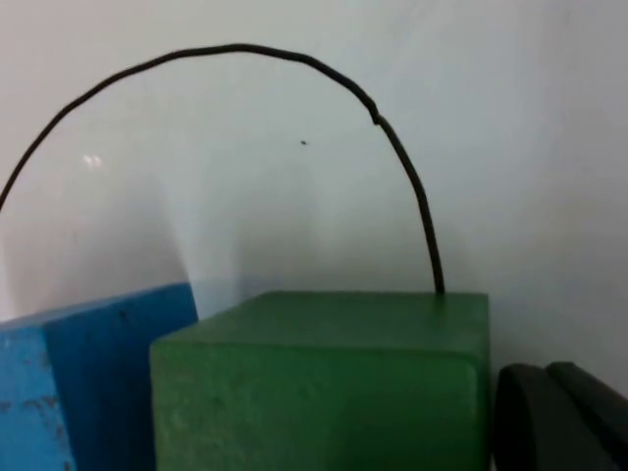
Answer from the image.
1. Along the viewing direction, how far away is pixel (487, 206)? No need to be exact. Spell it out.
one hundred seventeen millimetres
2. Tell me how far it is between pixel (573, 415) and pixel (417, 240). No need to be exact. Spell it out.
forty-three millimetres
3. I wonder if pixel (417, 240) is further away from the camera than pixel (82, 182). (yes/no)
no
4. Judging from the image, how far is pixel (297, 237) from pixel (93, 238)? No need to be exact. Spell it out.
fifty-two millimetres
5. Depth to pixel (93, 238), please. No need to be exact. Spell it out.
one hundred forty-five millimetres
